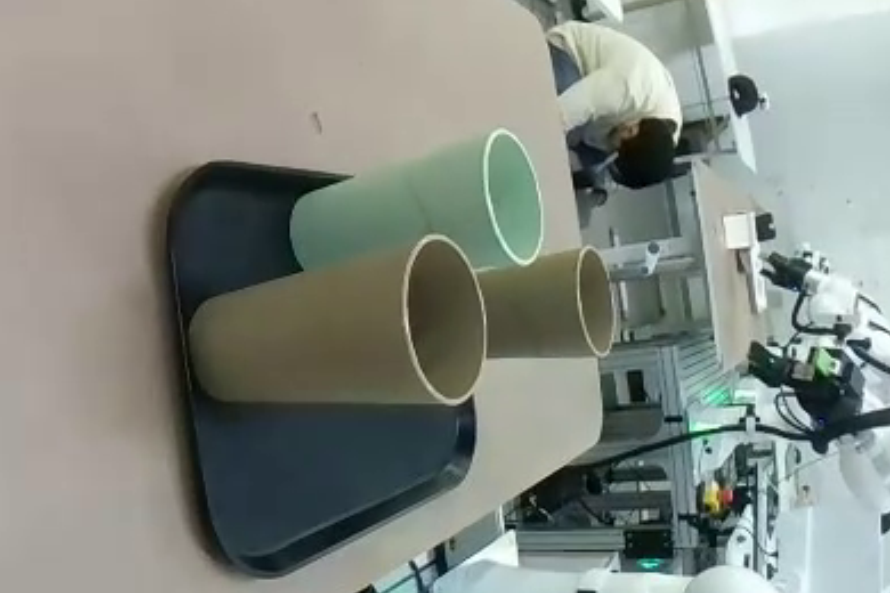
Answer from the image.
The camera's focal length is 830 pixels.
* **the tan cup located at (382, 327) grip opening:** 71 mm
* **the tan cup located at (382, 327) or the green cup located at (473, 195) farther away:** the green cup
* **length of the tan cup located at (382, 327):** 169 mm
